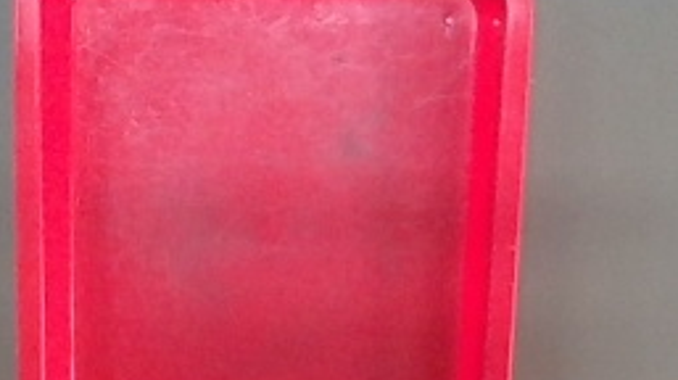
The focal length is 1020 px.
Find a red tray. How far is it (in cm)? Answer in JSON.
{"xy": [273, 130], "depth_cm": 55.6}
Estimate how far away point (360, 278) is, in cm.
56.8
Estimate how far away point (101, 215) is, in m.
0.565
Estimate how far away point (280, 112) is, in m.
0.555
